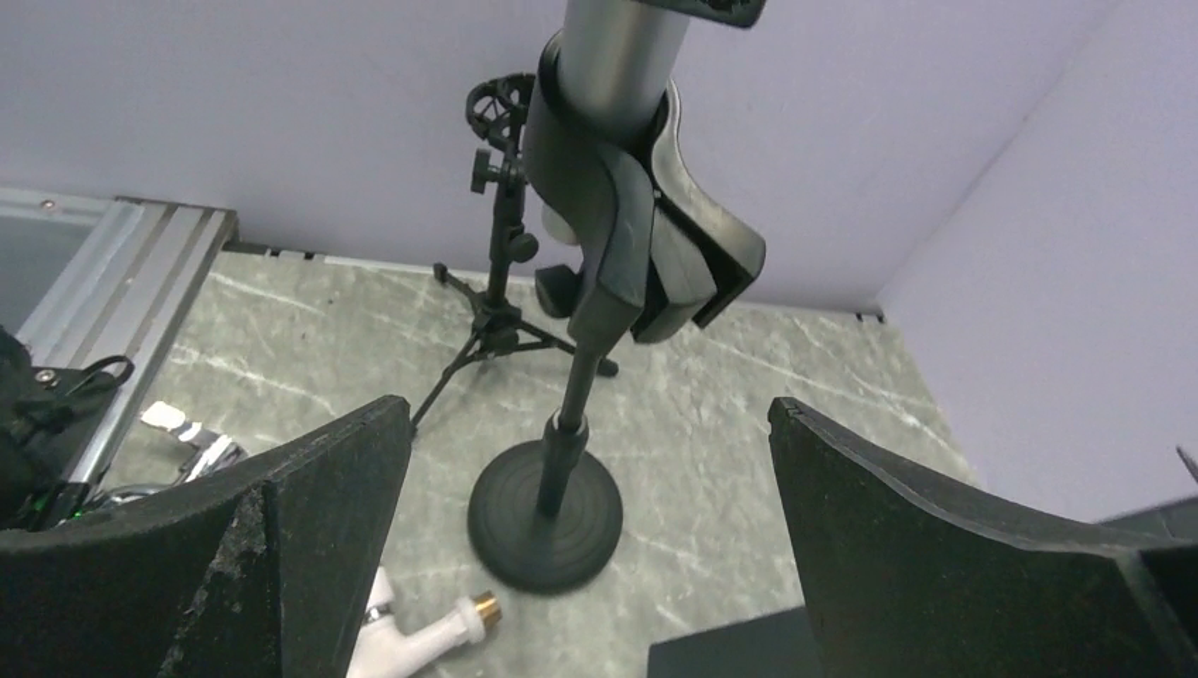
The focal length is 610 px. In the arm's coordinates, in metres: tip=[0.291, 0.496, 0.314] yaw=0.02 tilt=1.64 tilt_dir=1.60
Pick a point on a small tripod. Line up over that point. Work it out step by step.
Small tripod: at (495, 283)
Going straight down, the gripper lands: below the image
Offset right in the image ≈ -0.033 m
Offset up in the image ≈ 0.257 m
Image right, in the arm's axes = (cos(yaw), sin(yaw)) = (cos(0.02), sin(0.02)) = (1.000, 0.020)
Image up, in the arm's axes = (-sin(yaw), cos(yaw)) = (-0.020, 1.000)
Move = offset right × image right + offset up × image up = -0.033 × (1.000, 0.020) + 0.257 × (-0.020, 1.000) = (-0.038, 0.256) m
Goal = tip + move = (0.291, 0.496) + (-0.038, 0.256) = (0.253, 0.752) m
Distance to move = √((-0.038)² + 0.256²) = 0.259 m
Lined up before moving (within 0.02 m)? 0.259 ≥ 0.02, so no
